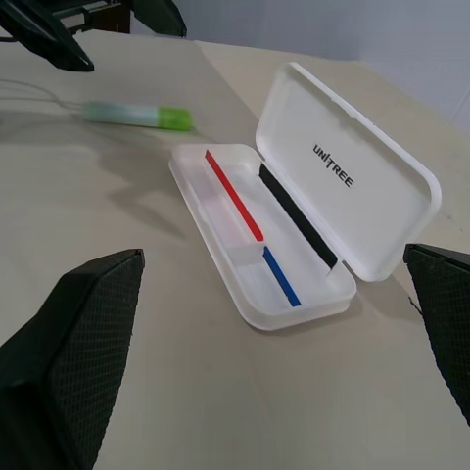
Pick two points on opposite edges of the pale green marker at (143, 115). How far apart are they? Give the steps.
True span ≈ 11.6 cm
Edge pixels: (80, 109), (192, 121)
Span in pixels = √((192 - 80)² + (121 - 109)²) = 113 px
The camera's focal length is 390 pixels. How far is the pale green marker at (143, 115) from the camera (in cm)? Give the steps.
Depth = focal length × true span / span in pixels = 390 × 11.6 / 113 = 40.0 cm
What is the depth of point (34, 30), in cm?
23.0
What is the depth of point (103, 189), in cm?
31.9
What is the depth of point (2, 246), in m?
0.250
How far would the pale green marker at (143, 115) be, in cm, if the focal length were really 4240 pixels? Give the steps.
Depth = focal length × true span / span in pixels = 4240 × 11.6 / 113 = 435.3 cm
